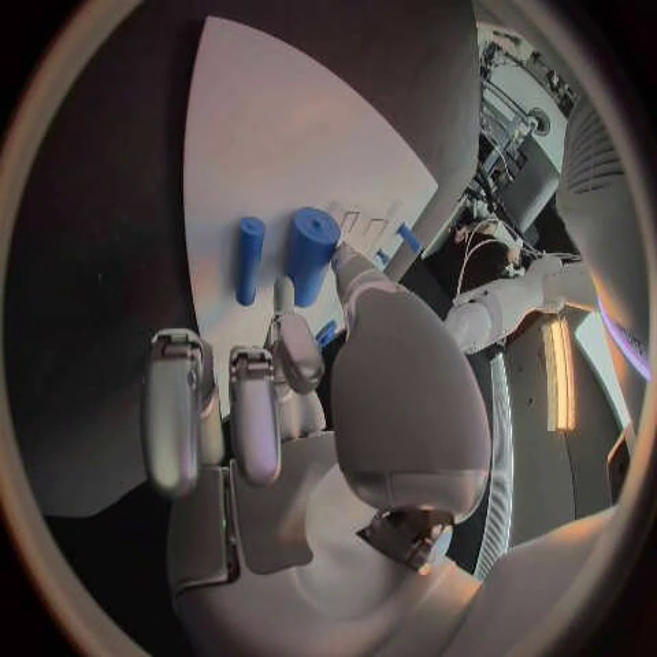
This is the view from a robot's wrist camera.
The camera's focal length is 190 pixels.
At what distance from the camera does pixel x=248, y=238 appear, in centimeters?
8.8 cm
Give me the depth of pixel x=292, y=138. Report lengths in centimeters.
7.8 cm
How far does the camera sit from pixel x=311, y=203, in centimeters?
12.0 cm
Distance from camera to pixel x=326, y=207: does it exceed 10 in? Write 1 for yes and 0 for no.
0
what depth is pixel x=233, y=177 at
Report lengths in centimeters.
7.2 cm
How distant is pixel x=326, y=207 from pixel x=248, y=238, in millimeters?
73 mm
